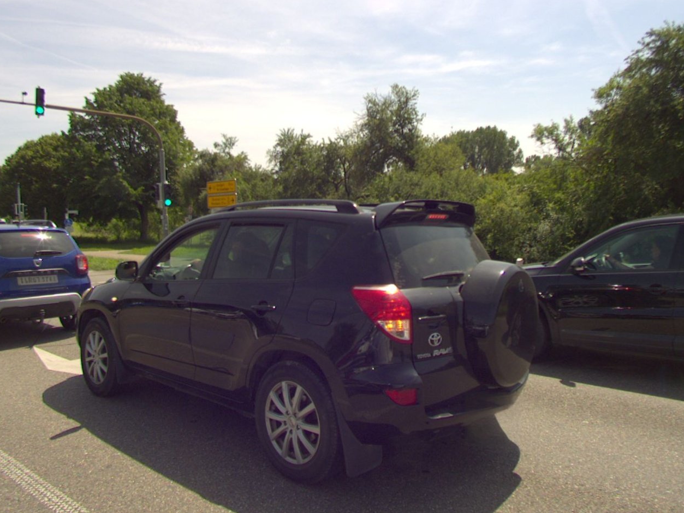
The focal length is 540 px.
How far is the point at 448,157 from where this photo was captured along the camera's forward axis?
949 inches

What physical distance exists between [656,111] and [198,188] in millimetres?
29648

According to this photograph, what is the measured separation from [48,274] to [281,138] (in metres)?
24.6

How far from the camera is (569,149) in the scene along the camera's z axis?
1931cm

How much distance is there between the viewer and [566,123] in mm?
18564

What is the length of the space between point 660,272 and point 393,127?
20.1 meters

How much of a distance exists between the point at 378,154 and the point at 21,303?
59.6ft

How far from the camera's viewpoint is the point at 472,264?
323cm

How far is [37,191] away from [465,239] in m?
50.4

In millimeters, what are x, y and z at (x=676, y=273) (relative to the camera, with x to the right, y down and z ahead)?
(3065, 140, 5205)

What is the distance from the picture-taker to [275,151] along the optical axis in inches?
1208

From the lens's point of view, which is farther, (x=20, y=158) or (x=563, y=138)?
(x=20, y=158)

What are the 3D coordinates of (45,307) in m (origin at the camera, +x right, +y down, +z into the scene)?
(-4.04, 0.68, 7.24)

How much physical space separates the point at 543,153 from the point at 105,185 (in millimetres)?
34186

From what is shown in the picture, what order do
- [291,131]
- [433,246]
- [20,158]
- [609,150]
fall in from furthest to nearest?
[20,158], [291,131], [609,150], [433,246]

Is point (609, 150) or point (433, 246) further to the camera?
point (609, 150)

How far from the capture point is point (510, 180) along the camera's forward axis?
71.7ft

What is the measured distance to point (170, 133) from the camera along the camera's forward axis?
46130 mm

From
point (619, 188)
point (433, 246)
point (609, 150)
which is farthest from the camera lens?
point (609, 150)

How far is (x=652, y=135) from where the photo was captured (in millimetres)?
14578

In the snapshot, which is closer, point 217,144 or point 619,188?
point 619,188

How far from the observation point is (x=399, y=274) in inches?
118

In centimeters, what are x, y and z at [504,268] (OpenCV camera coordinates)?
(93, 7, 320)
